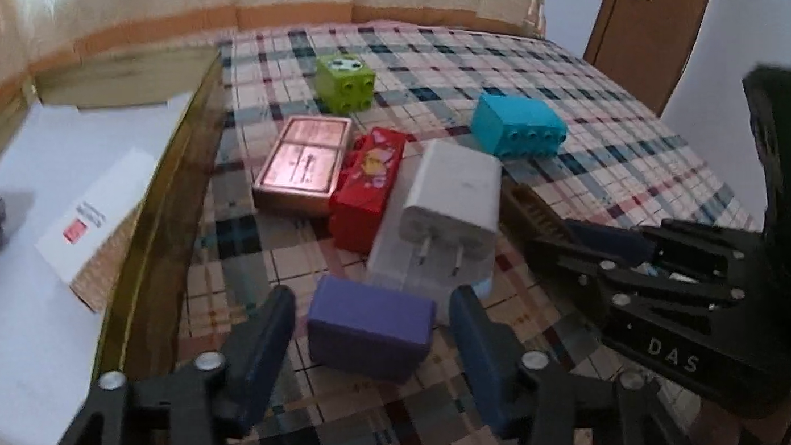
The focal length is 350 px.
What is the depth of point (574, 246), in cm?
14.0
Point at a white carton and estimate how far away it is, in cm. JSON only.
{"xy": [96, 214], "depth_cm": 11.8}
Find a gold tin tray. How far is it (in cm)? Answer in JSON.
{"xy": [165, 214], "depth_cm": 11.9}
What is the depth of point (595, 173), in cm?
24.3
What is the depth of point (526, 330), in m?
0.14
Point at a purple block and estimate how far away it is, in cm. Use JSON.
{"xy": [370, 337], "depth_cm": 9.6}
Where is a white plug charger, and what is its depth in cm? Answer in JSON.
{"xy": [454, 197], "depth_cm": 13.0}
